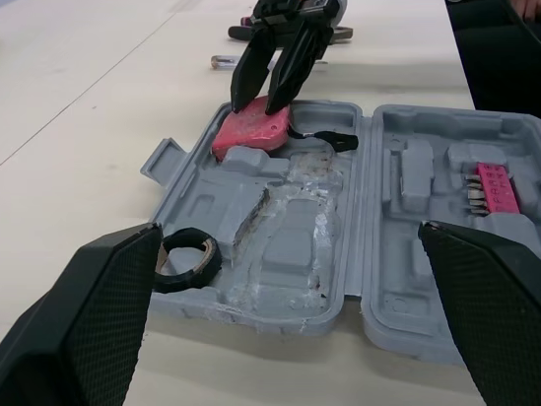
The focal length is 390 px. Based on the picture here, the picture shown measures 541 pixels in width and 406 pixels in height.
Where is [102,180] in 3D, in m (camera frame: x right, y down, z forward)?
(-0.131, -0.017, 0.299)

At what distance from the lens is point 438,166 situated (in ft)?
0.873

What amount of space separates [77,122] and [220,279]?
0.843ft

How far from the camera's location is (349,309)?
200mm

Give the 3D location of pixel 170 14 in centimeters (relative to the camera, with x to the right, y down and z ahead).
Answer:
(-15.7, -29.6, 60.1)

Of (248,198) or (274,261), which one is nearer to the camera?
(274,261)

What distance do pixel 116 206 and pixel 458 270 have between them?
0.244 m

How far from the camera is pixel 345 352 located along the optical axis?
0.185 m

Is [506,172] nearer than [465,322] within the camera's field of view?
No

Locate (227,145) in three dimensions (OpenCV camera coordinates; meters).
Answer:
(-0.033, -0.043, 0.290)

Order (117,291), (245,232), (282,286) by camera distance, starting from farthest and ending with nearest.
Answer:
(245,232) → (282,286) → (117,291)

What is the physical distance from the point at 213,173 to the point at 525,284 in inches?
9.03

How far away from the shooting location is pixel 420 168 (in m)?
0.253

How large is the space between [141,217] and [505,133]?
0.272 m

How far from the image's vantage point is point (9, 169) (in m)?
0.321

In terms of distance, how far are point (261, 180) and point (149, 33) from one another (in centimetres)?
39.1

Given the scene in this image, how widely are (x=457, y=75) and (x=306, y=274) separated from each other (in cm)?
29.2

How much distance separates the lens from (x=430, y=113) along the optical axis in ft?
0.971

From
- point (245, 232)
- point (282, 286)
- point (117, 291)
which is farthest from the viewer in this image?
point (245, 232)

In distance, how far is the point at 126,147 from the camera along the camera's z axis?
33.3cm

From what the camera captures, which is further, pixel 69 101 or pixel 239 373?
pixel 69 101

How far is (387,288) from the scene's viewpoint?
0.198 m

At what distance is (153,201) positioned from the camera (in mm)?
277
